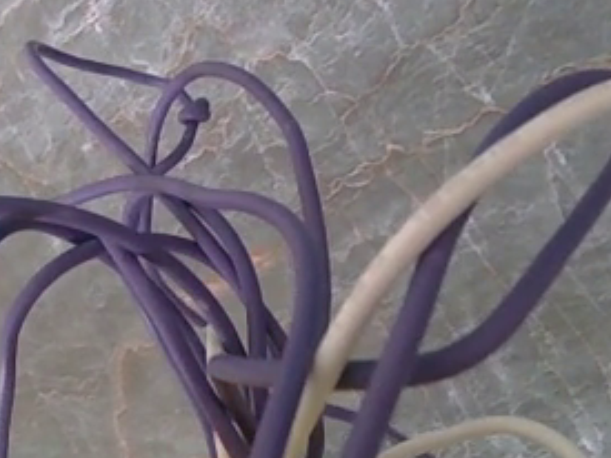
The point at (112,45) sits 9.5 in from the camera.
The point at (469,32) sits 7.0 in from the camera.
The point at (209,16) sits 8.6 in from the camera.
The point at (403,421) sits 8.4 in from the camera.
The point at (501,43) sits 6.9 in from the camera.
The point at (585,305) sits 7.0 in from the camera.
